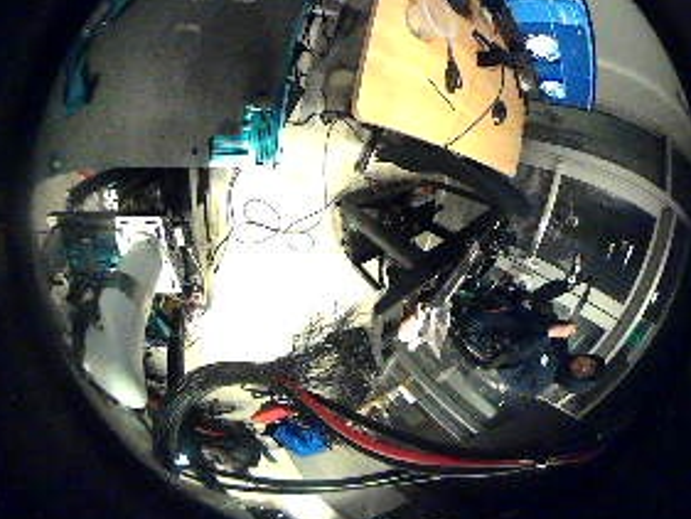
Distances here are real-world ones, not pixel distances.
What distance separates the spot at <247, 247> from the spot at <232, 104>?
I get 110 centimetres.
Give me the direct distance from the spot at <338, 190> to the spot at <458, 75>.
Somewhere around 99 centimetres.
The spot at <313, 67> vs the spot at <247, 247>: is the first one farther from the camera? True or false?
false
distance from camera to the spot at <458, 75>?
The depth is 27 centimetres.
